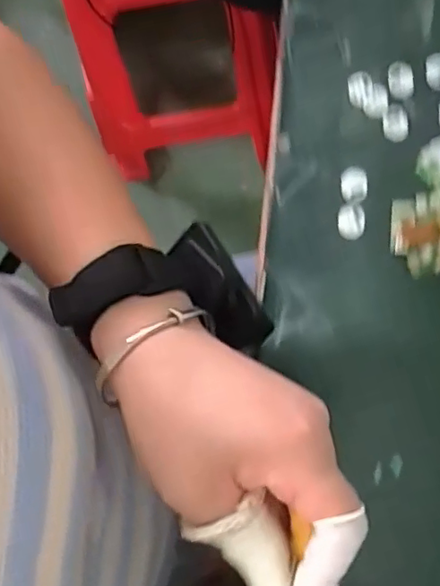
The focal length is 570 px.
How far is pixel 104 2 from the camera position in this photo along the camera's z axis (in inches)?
34.56

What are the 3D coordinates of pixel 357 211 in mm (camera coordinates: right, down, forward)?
(88, -51, 359)

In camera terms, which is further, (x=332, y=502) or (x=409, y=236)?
(x=409, y=236)

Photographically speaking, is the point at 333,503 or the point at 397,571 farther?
the point at 397,571

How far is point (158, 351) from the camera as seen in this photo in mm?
232

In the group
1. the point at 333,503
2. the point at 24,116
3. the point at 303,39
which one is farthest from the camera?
the point at 303,39

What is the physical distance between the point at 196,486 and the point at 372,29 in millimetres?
346

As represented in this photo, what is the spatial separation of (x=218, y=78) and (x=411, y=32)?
876 millimetres

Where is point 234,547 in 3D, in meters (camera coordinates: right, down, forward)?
(0.006, 0.102, 0.220)

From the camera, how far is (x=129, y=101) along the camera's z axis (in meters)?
1.059

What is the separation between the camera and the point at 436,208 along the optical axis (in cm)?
35.5

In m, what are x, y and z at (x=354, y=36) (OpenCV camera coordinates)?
(0.096, -0.179, 0.407)

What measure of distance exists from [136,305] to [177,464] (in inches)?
2.81

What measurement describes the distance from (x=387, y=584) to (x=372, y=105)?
31.2 cm

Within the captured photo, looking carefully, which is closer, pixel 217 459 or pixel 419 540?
pixel 217 459

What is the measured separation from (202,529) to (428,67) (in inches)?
13.39

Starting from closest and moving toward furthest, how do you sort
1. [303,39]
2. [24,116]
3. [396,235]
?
[24,116] → [396,235] → [303,39]

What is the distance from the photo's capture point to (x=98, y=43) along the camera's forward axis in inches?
37.75

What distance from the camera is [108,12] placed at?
89.7cm

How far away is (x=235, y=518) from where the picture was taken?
21.3 centimetres

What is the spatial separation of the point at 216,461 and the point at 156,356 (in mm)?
49

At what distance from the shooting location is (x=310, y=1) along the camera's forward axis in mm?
413

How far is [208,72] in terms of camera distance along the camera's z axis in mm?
1224
